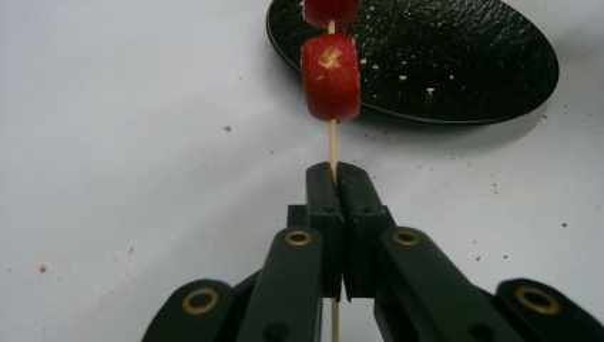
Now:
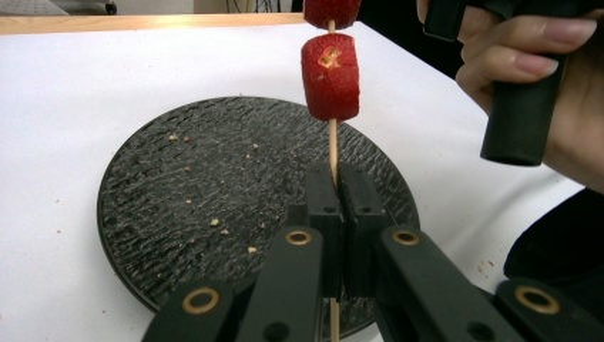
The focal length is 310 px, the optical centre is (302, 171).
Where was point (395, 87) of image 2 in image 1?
out of view
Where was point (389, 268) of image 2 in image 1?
on the gripper
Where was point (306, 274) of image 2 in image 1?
on the gripper
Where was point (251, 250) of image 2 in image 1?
[402, 77]
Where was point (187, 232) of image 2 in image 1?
hidden
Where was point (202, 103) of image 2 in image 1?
out of view
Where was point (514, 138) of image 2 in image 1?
out of view
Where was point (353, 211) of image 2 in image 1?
on the gripper
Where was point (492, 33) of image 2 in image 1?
out of view
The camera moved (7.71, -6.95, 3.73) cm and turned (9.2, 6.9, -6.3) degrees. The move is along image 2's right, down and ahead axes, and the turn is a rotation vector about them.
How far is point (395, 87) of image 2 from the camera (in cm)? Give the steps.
In image 1: out of view, so can't triangulate
Depth ≈ 41.6 cm
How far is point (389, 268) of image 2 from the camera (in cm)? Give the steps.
In image 1: it moves with the camera, so can't triangulate
Depth ≈ 6.6 cm
